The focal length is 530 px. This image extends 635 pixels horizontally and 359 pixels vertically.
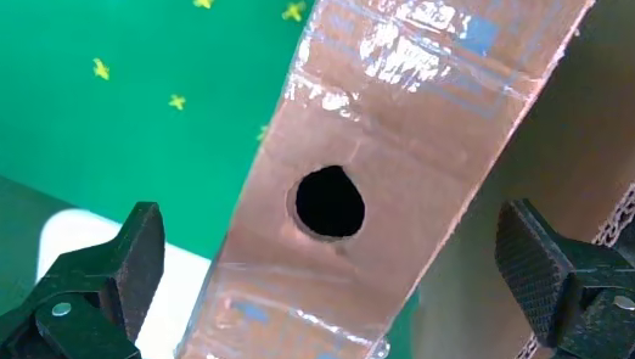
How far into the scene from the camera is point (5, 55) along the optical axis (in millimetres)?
377

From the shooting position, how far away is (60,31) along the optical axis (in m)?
0.36

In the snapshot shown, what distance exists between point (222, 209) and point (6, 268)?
0.767ft

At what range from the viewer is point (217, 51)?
349 mm

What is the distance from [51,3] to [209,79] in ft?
0.39

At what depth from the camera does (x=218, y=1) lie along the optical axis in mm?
335

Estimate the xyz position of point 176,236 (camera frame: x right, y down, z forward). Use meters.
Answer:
(-0.112, 0.046, 0.418)

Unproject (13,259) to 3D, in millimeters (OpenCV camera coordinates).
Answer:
(-275, 73, 467)

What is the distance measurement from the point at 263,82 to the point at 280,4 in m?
0.05

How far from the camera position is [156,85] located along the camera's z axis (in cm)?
36.7

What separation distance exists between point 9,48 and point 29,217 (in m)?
0.15

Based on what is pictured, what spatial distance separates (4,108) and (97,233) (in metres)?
0.12

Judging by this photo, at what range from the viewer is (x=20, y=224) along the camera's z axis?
1.472 feet

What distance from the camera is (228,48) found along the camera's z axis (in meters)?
0.35

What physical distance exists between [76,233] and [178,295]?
0.10 m

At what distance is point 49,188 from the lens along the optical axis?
421 mm

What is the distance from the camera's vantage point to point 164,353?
0.48 meters

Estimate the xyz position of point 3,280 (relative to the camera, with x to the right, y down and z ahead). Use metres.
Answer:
(-0.294, 0.094, 0.481)
